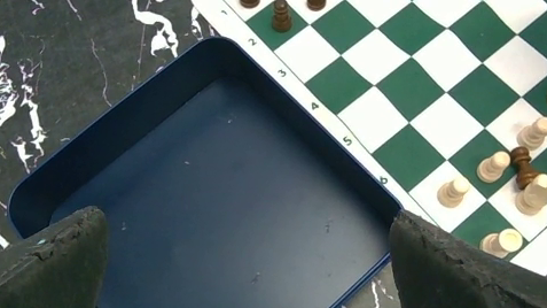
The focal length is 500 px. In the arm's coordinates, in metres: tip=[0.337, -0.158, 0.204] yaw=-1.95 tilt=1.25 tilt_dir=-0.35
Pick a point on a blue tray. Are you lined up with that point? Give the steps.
Blue tray: pixel (248, 213)
Where the gripper would land if lowered vertically: (275, 292)
Error right in the image ≈ -0.018 m
Error up in the image ≈ 0.054 m
Image right, in the arm's axes = (cos(yaw), sin(yaw)) = (cos(-1.95), sin(-1.95)) = (-0.370, -0.929)
Image up, in the arm's axes = (-sin(yaw), cos(yaw)) = (0.929, -0.370)
Move = error right × image right + error up × image up = -0.018 × (-0.370, -0.929) + 0.054 × (0.929, -0.370) = (0.057, -0.003) m
Goal = tip + move = (0.337, -0.158) + (0.057, -0.003) = (0.394, -0.161) m
Distance to move = √(0.057² + (-0.003)²) = 0.057 m
Lined up (within 0.02 m)? 0.057 ≥ 0.02, so no
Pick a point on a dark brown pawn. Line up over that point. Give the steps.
Dark brown pawn: pixel (282, 13)
Where the gripper would land if lowered vertically: (275, 292)
Error right in the image ≈ 0.009 m
Error up in the image ≈ 0.202 m
Image right, in the arm's axes = (cos(yaw), sin(yaw)) = (cos(-1.95), sin(-1.95)) = (-0.370, -0.929)
Image up, in the arm's axes = (-sin(yaw), cos(yaw)) = (0.929, -0.370)
Move = error right × image right + error up × image up = 0.009 × (-0.370, -0.929) + 0.202 × (0.929, -0.370) = (0.184, -0.083) m
Goal = tip + move = (0.337, -0.158) + (0.184, -0.083) = (0.521, -0.241) m
Distance to move = √(0.184² + (-0.083)²) = 0.202 m
Lined up to begin with (within 0.02 m)? 0.202 ≥ 0.02, so no
